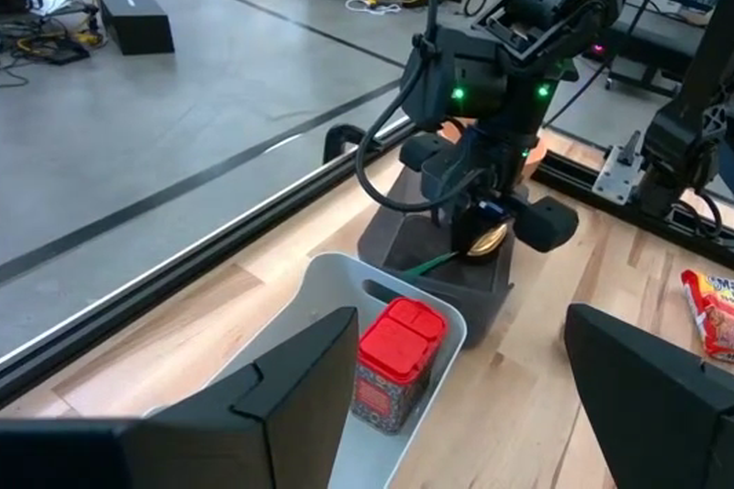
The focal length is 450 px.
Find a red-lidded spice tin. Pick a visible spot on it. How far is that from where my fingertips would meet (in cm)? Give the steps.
Where the fingertips would meet: at (465, 323), depth ≈ 11.0 cm
Red-lidded spice tin: at (400, 342), depth ≈ 30.8 cm
Ahead = object depth - fingertip depth = 30.8 - 11.0 = 19.8 cm
Right of the fingertips ≈ -2.7 cm
Down from the fingertips ≈ 4.8 cm
Total distance = √(ahead² + right² + down²) = √(19.8² + (-2.7)² + 4.8²) = 20.6 cm
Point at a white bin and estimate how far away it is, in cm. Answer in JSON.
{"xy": [344, 283], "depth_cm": 38.4}
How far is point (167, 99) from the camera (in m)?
2.411
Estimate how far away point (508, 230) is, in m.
0.507
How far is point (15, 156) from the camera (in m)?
1.875
